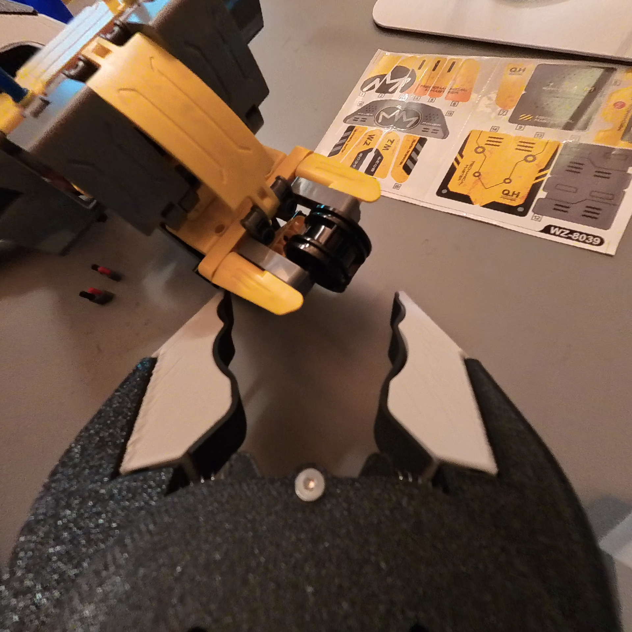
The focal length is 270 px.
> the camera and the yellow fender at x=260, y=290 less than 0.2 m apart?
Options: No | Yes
Yes
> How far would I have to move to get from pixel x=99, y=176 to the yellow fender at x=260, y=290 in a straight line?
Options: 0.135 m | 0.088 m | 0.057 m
0.057 m
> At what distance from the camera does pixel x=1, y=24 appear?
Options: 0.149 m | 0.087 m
0.149 m
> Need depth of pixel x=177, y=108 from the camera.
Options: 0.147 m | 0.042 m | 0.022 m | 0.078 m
0.078 m
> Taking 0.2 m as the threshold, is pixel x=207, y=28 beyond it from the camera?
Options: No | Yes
No
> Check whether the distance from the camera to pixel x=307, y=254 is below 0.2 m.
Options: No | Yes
Yes
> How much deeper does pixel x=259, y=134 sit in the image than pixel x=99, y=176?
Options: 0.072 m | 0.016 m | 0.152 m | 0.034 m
0.152 m
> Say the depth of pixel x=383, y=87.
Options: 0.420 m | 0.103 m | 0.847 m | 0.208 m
0.208 m
